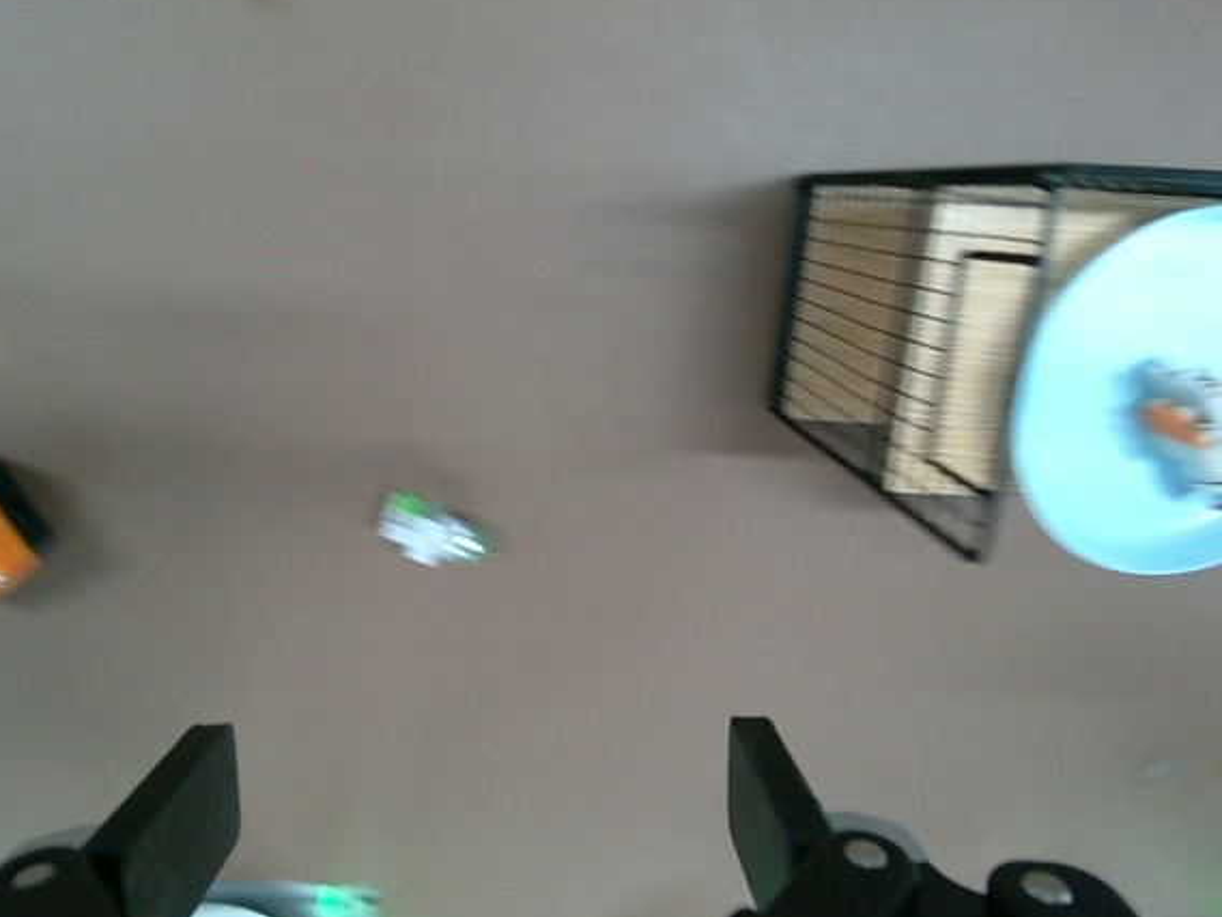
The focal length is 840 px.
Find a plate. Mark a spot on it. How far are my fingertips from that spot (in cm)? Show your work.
Where the fingertips would meet: at (488, 740), depth: about 16.4 cm
Plate: at (1104, 440), depth: about 41.5 cm
Forward = object depth - fingertip depth = 41.5 - 16.4 = 25.1 cm
Right of the fingertips: about 29.4 cm
Down from the fingertips: about -5.5 cm
Distance = sqrt(forward^2 + right^2 + down^2) = sqrt(25.1^2 + 29.4^2 + (-5.5)^2) = 39.0 cm
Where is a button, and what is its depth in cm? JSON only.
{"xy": [1180, 416], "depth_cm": 39.2}
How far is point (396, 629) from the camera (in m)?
0.598
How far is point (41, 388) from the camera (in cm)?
53.1
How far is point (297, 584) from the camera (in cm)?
58.3
